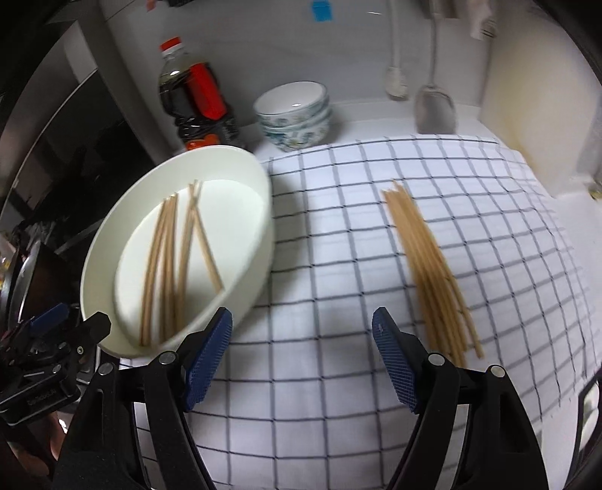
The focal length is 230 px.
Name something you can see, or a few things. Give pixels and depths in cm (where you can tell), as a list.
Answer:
- cloth (320,301): 22.7 cm
- spatula (434,101): 28.3 cm
- pale cutting board (538,86)

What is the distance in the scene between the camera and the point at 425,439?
4.0cm

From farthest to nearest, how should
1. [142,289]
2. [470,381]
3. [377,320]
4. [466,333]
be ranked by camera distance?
[142,289] → [466,333] → [377,320] → [470,381]

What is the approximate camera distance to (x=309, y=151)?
334 millimetres

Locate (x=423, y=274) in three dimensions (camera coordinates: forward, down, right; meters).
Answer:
(0.219, 0.018, 0.126)

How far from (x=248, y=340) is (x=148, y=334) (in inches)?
4.74

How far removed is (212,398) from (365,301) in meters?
0.184

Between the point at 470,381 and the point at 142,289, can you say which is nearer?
the point at 470,381

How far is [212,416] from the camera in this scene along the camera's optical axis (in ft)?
0.584

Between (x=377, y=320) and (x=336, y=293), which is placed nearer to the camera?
(x=377, y=320)

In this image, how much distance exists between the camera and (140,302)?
0.236 m

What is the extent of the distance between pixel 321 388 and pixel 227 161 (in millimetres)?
291

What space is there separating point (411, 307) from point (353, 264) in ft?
0.246

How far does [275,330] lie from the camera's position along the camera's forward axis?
0.716 feet

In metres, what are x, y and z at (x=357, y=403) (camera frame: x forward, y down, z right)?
(0.170, 0.128, 0.048)

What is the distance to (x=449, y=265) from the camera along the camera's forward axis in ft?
0.719

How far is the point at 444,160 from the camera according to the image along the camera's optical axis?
0.964 feet

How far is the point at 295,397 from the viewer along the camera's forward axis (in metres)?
0.182
